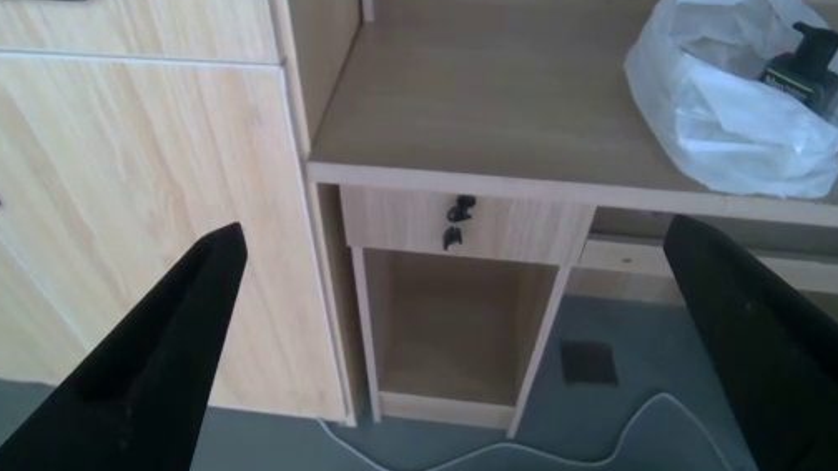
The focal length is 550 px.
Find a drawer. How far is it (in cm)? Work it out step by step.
Pixel: (519, 228)
Endpoints: (344, 217), (584, 235)
Span in pixels = √((584 − 344)² + (235 − 217)²) = 241 px
Real span ≈ 28.5 cm
Distance = focal length × real span ÷ span in pixels = 550 × 28.5 ÷ 241 = 65.0 cm
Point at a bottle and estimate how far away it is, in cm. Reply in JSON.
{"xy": [795, 74], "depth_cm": 52.7}
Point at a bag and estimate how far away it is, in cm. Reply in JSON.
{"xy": [747, 142], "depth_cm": 50.6}
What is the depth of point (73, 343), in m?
0.921
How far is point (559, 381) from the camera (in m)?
1.157
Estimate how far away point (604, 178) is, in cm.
57.1
